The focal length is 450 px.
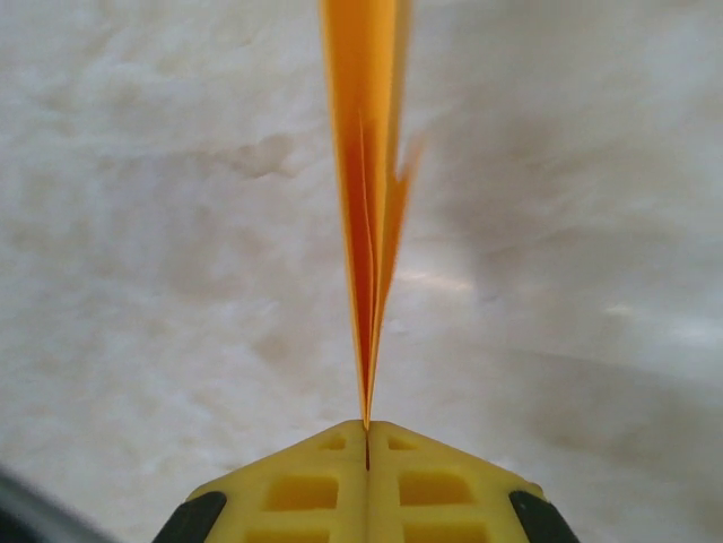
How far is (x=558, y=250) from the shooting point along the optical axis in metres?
0.198

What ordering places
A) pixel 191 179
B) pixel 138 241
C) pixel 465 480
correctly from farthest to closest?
pixel 138 241 > pixel 191 179 > pixel 465 480

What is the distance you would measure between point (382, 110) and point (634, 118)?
0.119 m

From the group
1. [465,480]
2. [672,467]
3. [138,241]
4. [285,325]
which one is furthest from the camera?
[138,241]

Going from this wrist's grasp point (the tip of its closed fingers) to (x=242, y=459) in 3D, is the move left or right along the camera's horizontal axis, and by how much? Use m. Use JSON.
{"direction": "left", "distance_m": 0.073}

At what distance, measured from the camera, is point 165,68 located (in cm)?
30.7

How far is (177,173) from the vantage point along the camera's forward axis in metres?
0.298

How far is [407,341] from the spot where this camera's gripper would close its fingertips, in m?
0.136

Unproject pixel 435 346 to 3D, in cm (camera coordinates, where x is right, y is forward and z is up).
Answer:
(3.7, 22.1, -3.5)

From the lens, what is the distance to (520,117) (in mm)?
207

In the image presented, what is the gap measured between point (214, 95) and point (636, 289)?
0.868ft

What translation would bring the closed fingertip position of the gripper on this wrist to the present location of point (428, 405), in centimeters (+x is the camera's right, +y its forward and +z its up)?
(3.3, 12.8, -2.9)

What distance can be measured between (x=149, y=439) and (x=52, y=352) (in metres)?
0.124

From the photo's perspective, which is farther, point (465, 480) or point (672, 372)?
point (672, 372)

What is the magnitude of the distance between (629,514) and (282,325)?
0.619ft

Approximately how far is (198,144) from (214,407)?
6.72 inches

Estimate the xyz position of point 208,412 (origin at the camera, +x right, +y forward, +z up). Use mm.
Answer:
(-97, 281, -86)

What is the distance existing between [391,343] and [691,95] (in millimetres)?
169

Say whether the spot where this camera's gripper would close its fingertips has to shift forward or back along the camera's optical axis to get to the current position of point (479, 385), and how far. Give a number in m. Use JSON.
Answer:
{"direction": "forward", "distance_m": 0.118}

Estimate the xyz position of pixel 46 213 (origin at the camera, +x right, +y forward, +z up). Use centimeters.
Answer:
(-25.8, 36.0, 5.2)

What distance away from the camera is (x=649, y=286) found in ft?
0.601

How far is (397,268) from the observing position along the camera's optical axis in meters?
0.230

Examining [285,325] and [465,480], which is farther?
[285,325]

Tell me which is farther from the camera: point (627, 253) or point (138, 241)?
point (138, 241)

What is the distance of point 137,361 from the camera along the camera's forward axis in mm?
310

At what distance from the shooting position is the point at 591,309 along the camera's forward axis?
19.2 cm

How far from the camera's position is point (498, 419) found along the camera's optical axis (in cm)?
20.7
